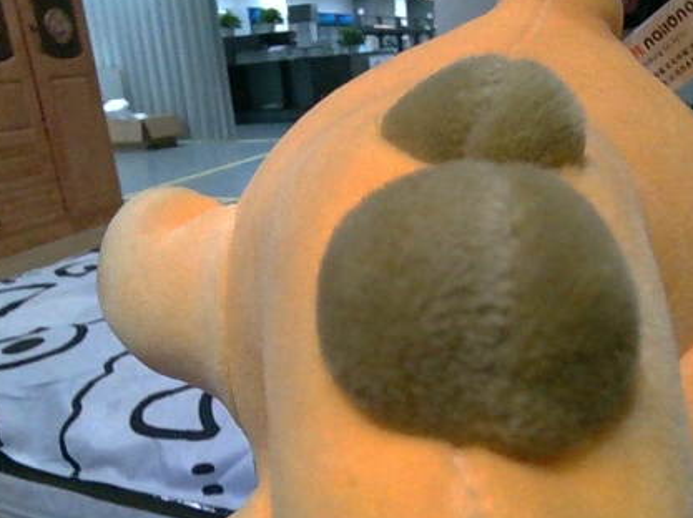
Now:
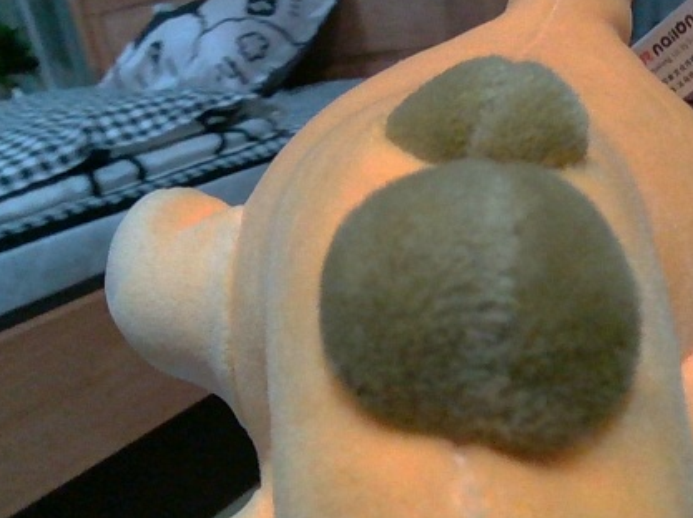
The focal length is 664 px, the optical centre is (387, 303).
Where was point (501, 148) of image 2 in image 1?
moved
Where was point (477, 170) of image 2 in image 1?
moved
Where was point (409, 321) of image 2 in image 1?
moved
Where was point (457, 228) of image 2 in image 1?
moved
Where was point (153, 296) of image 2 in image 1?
moved
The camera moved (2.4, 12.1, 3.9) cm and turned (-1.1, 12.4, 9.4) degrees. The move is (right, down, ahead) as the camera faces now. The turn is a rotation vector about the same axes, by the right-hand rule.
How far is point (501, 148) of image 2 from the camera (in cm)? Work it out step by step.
In image 1: it moved, so can't triangulate
Depth ≈ 6.2 cm
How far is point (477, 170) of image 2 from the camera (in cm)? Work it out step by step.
In image 1: it moved, so can't triangulate
Depth ≈ 5.9 cm
